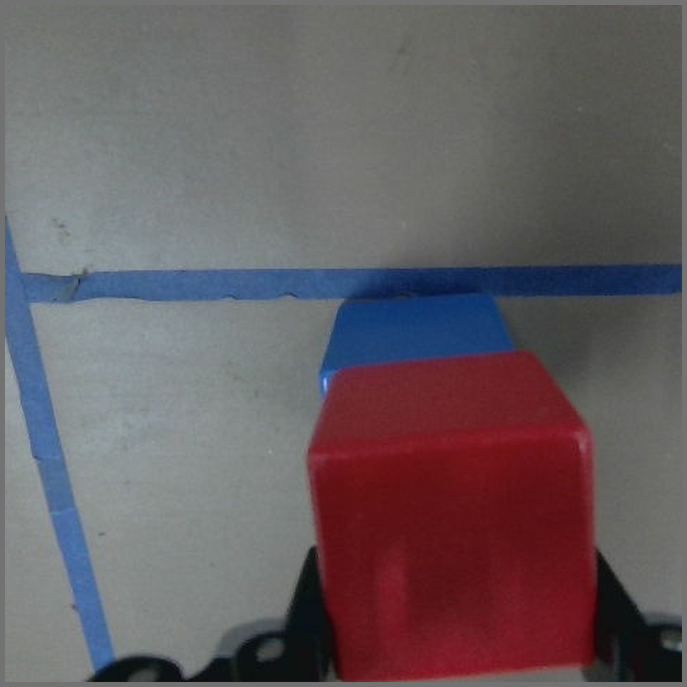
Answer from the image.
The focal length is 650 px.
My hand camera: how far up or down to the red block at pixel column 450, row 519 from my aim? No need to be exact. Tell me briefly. Around 3 cm up, I think.
